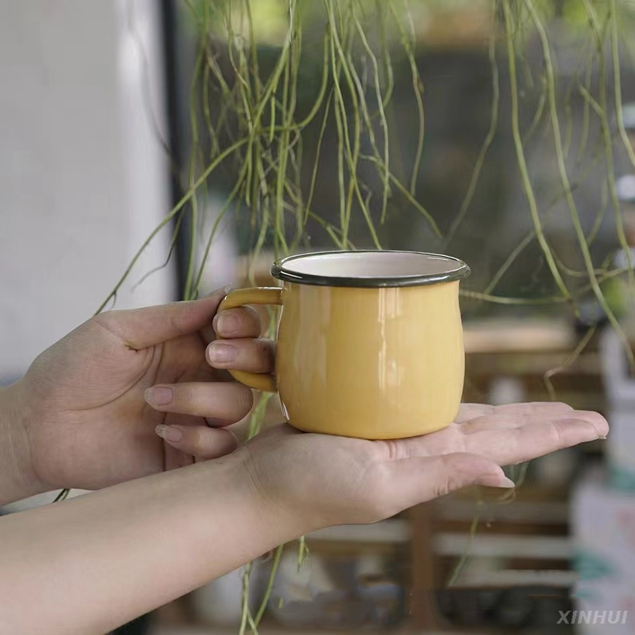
Q1. Roughly how far is the point at (167, 115) from the yellow enamel mug at (365, 342) in the actual scene, in metres? Leave out the unit.
A1. 0.314

Q2. dist the metal rim of mug at (369, 282) to the mug handle at (240, 301), in metres? Leave out the unit.
A2. 0.078

Q3. So how far away from us is the metal rim of mug at (369, 282) in this picture, in metres? Leave out the unit.
A3. 0.507

Q4. So how far is the point at (398, 325) from the point at (30, 141), in metres? Leave out the unit.
A4. 0.373

Q5. What is the distance between the camera and the yellow enamel mug at (365, 342), in metres? Leave out the unit.
A5. 0.513

Q6. Which is farther away in this picture, the point at (30, 141) or the mug handle at (240, 301)?
A6. point at (30, 141)

